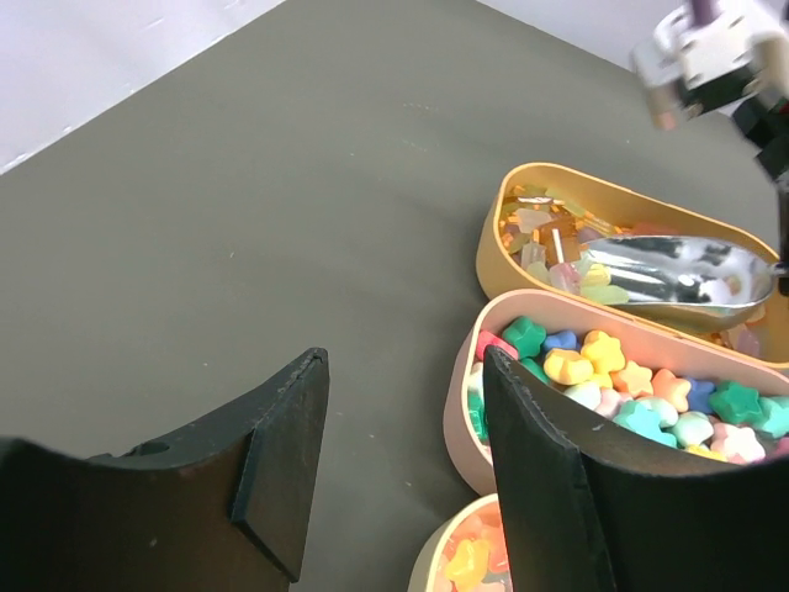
Can you tell how far the yellow tray at (618, 204) is from the camera? Round it. Write numbers in words. -> thirty-one centimetres
Would the hand remain short of the shiny metal scoop at (694, 284) following a 5 centimetres forward move along its axis? (yes/no) -> yes
Compute the lateral displacement of the shiny metal scoop at (694, 284) from the center of the fingertips. Round it. Write numbers in words. -> right: sixteen centimetres
Is the tool tip left of the yellow tray at (618, 204)? (yes/no) -> yes
